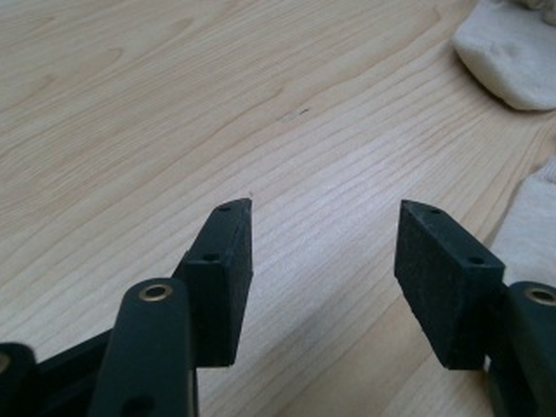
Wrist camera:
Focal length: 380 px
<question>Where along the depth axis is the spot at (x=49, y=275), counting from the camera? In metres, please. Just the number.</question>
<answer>0.145</answer>
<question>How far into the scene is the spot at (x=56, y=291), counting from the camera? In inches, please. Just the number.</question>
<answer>5.6</answer>
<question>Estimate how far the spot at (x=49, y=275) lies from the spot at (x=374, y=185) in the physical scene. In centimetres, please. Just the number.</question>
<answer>13.7</answer>
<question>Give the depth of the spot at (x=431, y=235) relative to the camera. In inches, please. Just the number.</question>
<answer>3.2</answer>
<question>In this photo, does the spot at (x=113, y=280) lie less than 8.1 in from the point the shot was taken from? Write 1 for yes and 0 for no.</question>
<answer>1</answer>
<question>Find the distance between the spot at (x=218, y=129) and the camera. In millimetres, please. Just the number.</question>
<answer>188</answer>
